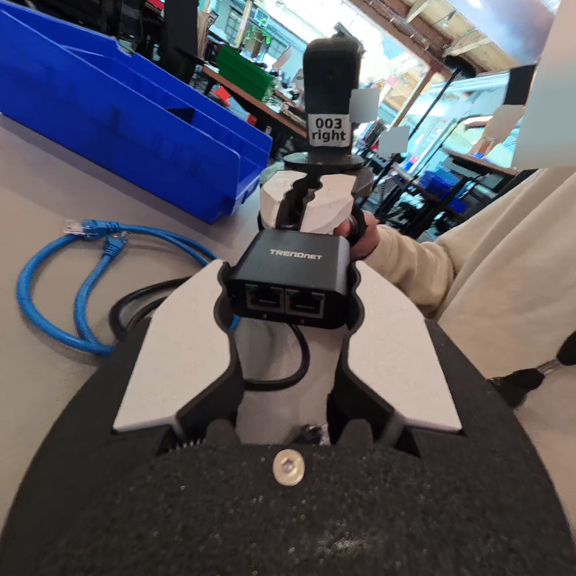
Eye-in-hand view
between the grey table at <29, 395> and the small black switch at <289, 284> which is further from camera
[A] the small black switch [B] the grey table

[B] the grey table

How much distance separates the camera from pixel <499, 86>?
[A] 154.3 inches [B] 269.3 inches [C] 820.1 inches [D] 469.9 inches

[A] 154.3 inches

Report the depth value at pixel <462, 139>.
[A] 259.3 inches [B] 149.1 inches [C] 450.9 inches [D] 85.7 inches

[B] 149.1 inches

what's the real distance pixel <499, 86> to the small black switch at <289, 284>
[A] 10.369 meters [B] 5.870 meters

[B] 5.870 meters

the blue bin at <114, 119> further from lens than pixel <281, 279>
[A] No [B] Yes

[B] Yes

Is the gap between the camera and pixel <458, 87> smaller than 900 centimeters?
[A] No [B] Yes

[B] Yes

